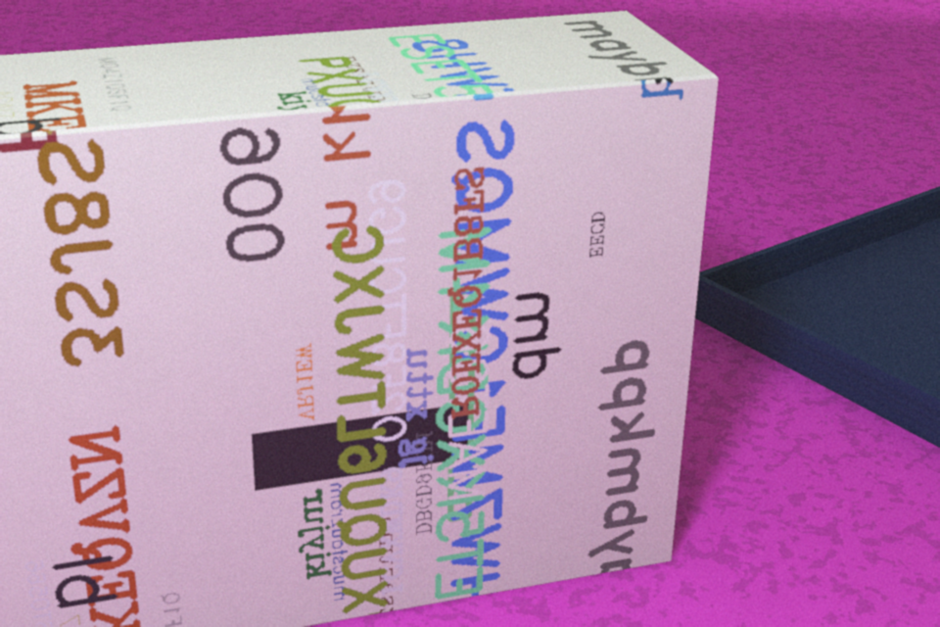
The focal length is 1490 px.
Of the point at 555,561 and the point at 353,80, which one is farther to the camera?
the point at 555,561

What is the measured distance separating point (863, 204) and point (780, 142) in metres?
0.084

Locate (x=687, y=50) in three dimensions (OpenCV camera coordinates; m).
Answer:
(0.134, -0.161, 0.913)

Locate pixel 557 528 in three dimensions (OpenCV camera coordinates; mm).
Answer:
(26, 63, 435)

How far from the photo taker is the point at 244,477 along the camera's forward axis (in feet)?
1.296

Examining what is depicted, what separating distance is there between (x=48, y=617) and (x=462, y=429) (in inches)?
4.78

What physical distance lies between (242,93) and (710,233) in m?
0.349

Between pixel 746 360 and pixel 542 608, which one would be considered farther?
pixel 746 360

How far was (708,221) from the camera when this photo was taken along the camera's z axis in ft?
2.239

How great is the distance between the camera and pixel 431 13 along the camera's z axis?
38.36 inches

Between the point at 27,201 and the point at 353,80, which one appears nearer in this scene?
the point at 27,201

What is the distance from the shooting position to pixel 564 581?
0.445m

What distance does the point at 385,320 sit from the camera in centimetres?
38.6

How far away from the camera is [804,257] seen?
0.630 m

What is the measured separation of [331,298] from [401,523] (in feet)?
0.247

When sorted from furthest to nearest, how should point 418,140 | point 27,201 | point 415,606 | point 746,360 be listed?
point 746,360 > point 415,606 > point 418,140 > point 27,201

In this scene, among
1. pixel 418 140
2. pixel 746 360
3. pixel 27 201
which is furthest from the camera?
pixel 746 360

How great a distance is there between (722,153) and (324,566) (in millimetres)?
412

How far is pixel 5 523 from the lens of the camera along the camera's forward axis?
380 millimetres

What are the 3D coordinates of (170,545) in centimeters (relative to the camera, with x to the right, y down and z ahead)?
(-8.0, 6.2, 39.8)

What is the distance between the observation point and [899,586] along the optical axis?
1.462 feet

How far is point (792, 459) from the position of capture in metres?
0.506

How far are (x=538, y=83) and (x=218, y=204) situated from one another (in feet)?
0.279
